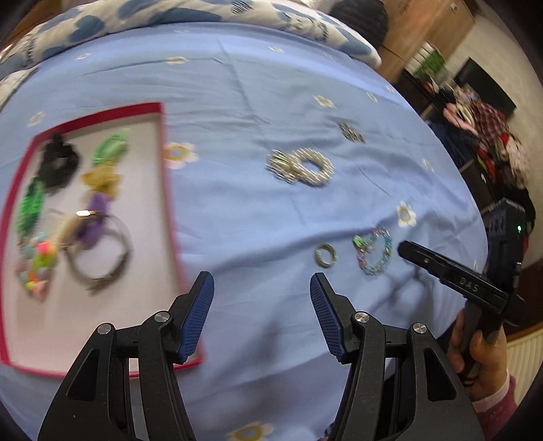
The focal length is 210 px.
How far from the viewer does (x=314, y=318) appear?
16.3 cm

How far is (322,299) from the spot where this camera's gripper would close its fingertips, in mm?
48

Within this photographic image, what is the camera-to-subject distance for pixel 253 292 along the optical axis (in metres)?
0.16

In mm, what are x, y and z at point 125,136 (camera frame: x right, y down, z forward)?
(-154, -98, 183)

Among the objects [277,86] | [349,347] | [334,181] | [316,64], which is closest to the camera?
[349,347]

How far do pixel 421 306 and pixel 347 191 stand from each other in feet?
0.61

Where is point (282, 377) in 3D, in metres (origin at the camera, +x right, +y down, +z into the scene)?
(0.016, 0.121, 0.132)

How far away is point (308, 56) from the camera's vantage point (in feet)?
1.75

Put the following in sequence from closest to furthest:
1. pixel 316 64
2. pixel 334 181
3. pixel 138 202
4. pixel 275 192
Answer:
pixel 138 202
pixel 275 192
pixel 334 181
pixel 316 64

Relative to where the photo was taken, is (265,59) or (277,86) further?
(265,59)

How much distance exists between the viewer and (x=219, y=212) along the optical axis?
0.630 feet

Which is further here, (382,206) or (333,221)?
(382,206)

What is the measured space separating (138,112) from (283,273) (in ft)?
0.86

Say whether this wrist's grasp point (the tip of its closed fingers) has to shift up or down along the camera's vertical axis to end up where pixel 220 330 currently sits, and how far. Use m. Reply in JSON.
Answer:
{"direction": "down", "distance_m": 0.045}

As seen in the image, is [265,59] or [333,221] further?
[265,59]

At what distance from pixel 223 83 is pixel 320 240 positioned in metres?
0.31

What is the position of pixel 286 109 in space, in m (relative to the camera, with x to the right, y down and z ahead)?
(0.042, -0.194, 0.317)

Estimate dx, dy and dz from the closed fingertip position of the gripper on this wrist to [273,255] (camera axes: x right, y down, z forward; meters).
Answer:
(0.010, -0.006, 0.052)

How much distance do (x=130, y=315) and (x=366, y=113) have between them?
58.5cm

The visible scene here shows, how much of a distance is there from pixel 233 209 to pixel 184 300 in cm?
12.0

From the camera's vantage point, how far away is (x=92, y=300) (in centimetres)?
11.8

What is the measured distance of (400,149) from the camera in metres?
0.39

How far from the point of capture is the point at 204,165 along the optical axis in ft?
0.70

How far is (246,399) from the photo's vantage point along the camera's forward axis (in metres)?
0.12

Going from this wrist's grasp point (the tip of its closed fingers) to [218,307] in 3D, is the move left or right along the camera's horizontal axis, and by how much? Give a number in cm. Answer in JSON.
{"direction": "left", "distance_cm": 3.3}

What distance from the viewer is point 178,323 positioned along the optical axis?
0.240 ft

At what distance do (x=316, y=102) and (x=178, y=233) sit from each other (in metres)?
0.37
